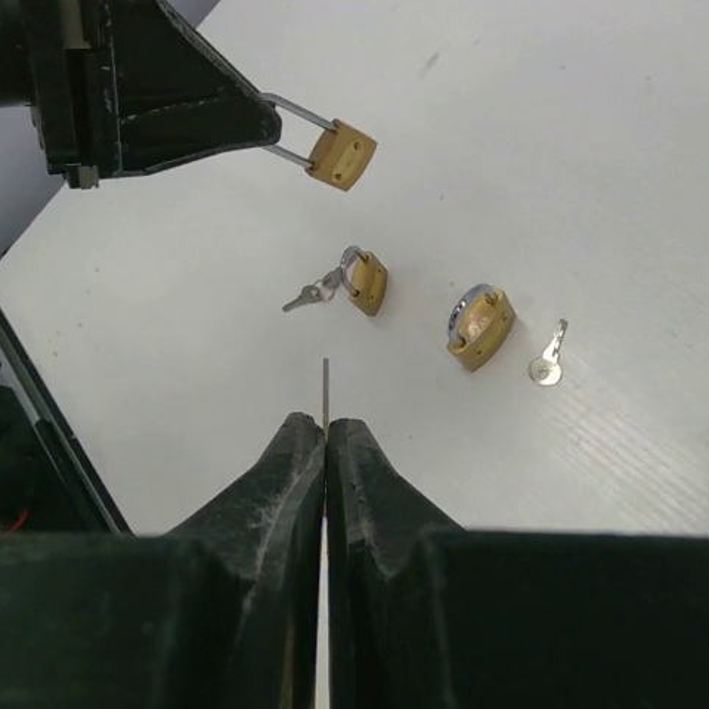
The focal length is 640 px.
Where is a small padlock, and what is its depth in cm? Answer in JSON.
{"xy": [365, 273], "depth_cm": 43.9}
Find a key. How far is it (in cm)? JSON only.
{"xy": [542, 368], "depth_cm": 39.6}
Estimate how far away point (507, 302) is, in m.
0.40
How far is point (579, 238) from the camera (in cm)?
41.0
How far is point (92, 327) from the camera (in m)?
0.58
